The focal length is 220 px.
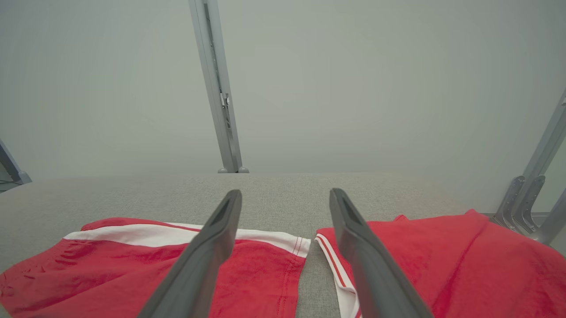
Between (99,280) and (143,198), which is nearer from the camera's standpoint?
(99,280)

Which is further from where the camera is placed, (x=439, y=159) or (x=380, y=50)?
(x=439, y=159)

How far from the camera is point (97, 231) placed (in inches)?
10.44

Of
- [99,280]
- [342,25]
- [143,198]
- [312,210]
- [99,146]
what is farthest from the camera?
[99,146]

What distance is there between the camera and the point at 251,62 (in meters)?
0.641

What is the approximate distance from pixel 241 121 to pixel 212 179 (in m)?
0.320

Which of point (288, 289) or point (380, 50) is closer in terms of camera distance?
point (288, 289)

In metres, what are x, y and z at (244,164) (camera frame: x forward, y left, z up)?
(0.818, 0.141, 0.044)

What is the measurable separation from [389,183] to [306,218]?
8.48 inches

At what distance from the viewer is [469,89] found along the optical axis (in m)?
0.600

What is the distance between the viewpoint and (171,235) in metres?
0.280

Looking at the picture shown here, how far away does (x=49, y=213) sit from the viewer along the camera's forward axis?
0.383m

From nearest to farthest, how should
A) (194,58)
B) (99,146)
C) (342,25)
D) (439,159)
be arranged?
(342,25) < (194,58) < (439,159) < (99,146)

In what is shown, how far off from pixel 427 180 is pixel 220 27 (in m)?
0.663

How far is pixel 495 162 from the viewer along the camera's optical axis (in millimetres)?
683

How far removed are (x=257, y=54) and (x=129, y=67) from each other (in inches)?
15.97

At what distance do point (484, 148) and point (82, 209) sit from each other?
1.054 m

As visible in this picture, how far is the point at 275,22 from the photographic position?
58.5 cm

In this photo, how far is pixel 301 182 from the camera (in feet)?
1.496

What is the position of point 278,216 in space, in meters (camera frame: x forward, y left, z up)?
(0.347, 0.007, -0.063)

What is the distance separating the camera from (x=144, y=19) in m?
0.602

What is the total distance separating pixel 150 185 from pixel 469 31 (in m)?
0.862

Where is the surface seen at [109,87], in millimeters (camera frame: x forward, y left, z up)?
(706, 572, 295)
